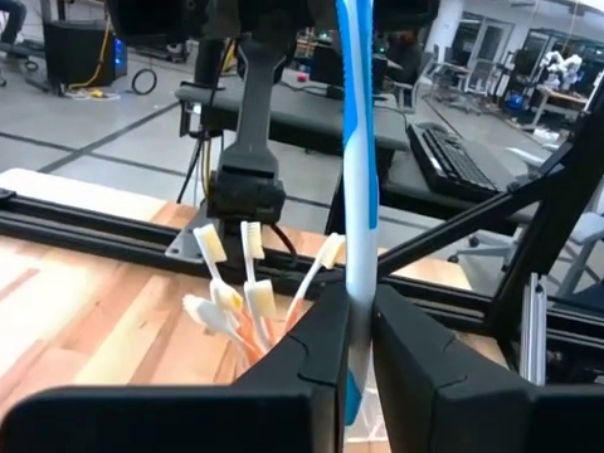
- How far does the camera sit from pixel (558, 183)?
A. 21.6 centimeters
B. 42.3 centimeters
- B.
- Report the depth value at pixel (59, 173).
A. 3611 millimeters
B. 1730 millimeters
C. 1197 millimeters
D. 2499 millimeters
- D.
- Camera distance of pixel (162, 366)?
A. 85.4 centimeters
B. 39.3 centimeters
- B.
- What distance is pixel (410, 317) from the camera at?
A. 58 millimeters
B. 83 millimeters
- B.
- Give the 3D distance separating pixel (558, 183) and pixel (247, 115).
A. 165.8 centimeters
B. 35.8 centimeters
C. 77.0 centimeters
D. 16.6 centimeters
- B.
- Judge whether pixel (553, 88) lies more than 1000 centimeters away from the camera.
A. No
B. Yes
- A.
